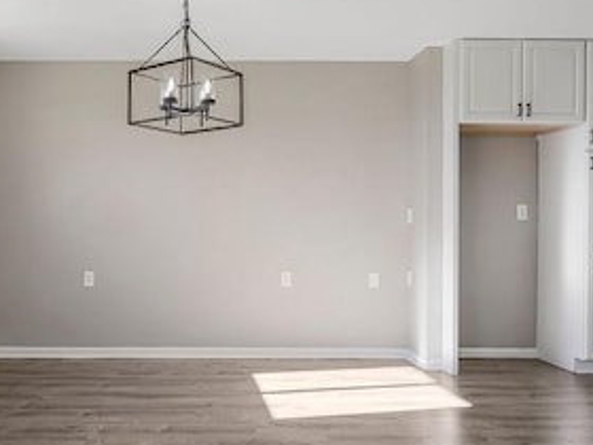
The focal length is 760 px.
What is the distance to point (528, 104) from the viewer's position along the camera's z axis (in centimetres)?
580

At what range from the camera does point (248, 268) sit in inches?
245

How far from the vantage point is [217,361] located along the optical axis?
5962 millimetres

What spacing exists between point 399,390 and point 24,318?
119 inches

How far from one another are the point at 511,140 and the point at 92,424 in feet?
13.9

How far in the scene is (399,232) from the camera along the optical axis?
6.36m

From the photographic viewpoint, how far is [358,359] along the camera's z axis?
6208 mm

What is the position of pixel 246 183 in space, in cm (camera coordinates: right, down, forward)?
(-42, -32, 622)

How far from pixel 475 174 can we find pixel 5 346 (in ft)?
13.5

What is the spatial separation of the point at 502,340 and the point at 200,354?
2.48m

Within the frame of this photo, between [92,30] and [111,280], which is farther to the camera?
[111,280]

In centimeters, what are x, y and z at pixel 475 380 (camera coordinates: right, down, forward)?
(121, 110, 553)

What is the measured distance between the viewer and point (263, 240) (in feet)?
20.5

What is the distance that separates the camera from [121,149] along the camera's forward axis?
19.9ft

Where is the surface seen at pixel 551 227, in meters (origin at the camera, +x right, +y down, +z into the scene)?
(1.95, 0.04, 6.30)

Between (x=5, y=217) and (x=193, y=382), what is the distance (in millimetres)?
2178

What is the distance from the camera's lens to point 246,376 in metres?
5.41

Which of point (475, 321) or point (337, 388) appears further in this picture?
point (475, 321)

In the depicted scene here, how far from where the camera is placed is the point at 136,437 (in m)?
3.75

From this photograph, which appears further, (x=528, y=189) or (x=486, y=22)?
(x=528, y=189)

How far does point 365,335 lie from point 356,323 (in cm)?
12
